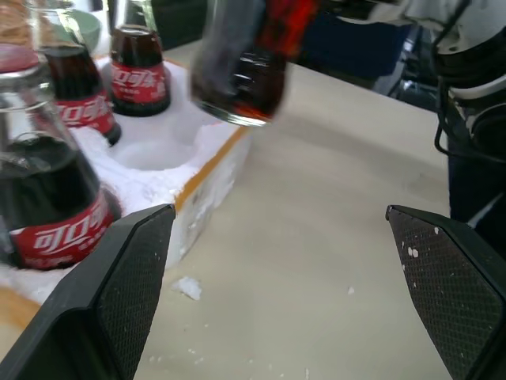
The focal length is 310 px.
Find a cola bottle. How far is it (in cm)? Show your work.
Pixel: (141, 77)
Edge pixels: (111, 58), (162, 58)
Size in the image = 162 − 111 = 51 px
Actual size ≈ 4.4 cm
Depth = focal length × actual size ÷ size in the image = 310 × 4.4 ÷ 51 = 26.7 cm
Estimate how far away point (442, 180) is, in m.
0.440
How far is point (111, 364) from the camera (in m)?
0.062
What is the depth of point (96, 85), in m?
0.237
